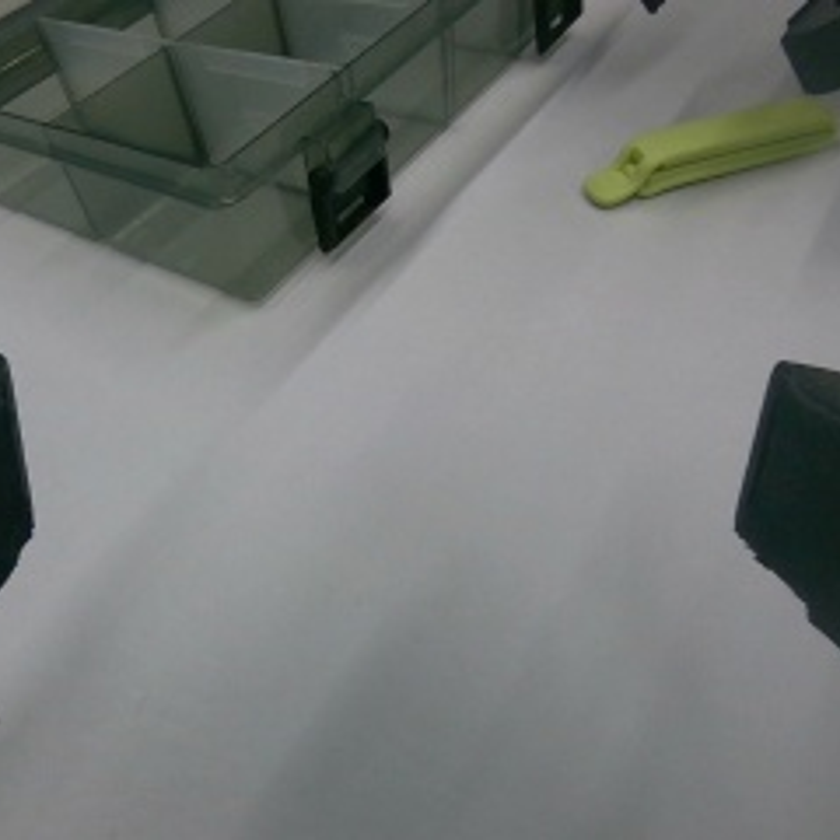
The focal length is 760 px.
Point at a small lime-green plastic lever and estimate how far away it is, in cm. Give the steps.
Location: (701, 148)
Edge pixels: (589, 180), (829, 115)
Span in pixels = sqrt((829 - 589)^2 + (180 - 115)^2) = 249 px
Physical span: about 6.2 cm
Depth = focal length * physical span / span in pixels = 760 * 6.2 / 249 = 18.9 cm
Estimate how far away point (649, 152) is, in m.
0.20
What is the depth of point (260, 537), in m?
0.15
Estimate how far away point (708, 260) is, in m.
0.18
